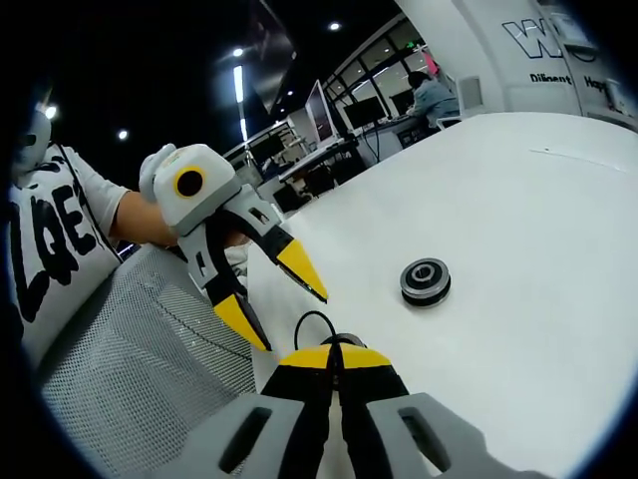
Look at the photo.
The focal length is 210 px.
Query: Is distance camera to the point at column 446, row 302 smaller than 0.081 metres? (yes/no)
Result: no
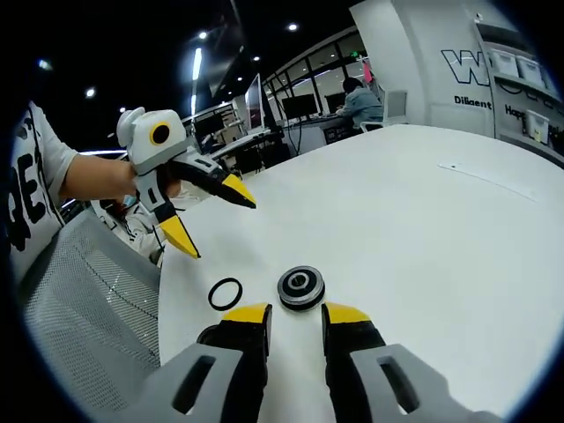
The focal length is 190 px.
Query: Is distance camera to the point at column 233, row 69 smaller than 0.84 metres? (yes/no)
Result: yes
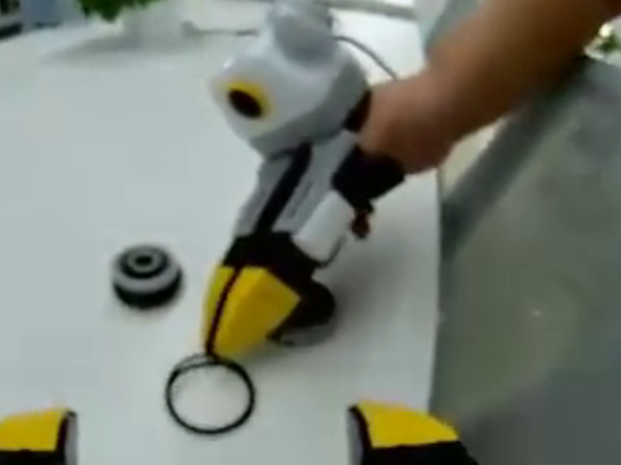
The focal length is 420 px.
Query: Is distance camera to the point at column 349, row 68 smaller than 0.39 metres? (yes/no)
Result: yes
